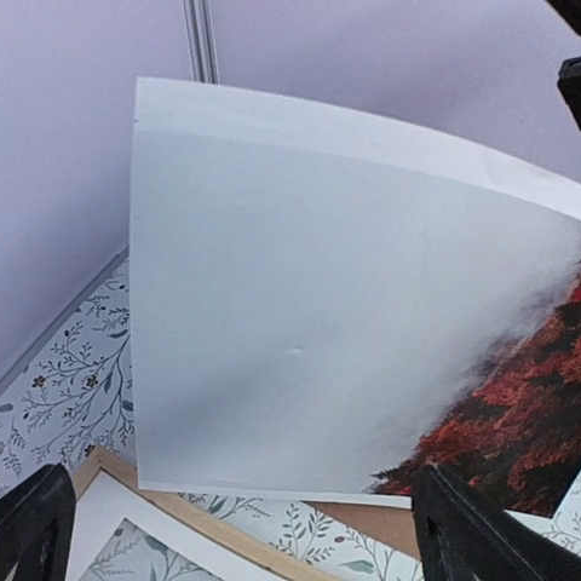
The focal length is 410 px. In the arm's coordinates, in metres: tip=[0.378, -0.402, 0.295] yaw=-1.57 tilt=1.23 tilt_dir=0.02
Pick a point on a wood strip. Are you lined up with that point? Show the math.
Wood strip: at (206, 525)
Going straight down, the gripper lands at: (266, 578)
Offset right in the image: about -0.053 m
Offset up in the image: about 0.050 m
Image right, in the arm's axes = (cos(yaw), sin(yaw)) = (cos(-1.57), sin(-1.57)) = (0.001, -1.000)
Image up, in the arm's axes = (-sin(yaw), cos(yaw)) = (1.000, 0.001)
Move = offset right * image right + offset up * image up = -0.053 * (0.001, -1.000) + 0.050 * (1.000, 0.001) = (0.050, 0.053) m
Target = tip + move = (0.378, -0.402) + (0.050, 0.053) = (0.428, -0.349) m
Length of the move = sqrt(0.050^2 + 0.053^2) = 0.073 m
Lined up (within 0.02 m)? 0.073 >= 0.02, so no
